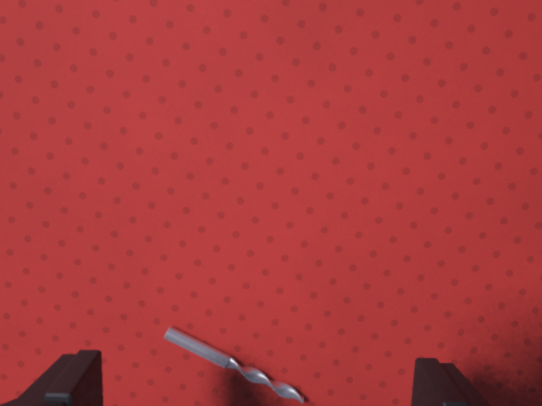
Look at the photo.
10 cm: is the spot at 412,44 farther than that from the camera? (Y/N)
Y.

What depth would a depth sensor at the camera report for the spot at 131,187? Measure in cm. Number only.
18.0

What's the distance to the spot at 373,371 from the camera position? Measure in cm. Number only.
19.1

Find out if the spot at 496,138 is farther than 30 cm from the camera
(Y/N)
N.

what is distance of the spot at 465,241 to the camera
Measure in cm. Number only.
18.2

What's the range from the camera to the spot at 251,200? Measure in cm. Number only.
18.0

